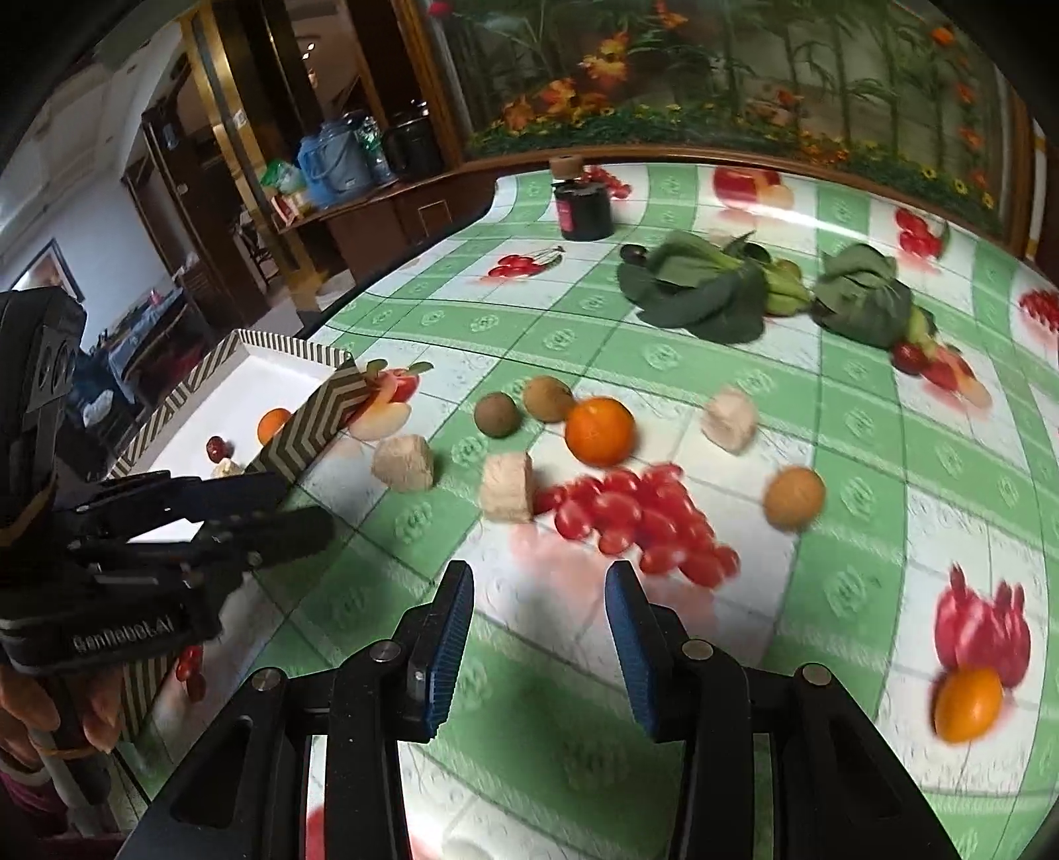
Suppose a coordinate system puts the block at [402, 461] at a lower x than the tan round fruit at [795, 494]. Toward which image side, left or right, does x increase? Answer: right
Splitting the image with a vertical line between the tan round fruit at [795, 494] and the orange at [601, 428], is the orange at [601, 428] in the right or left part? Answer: left
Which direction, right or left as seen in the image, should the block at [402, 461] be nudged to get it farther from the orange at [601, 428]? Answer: left
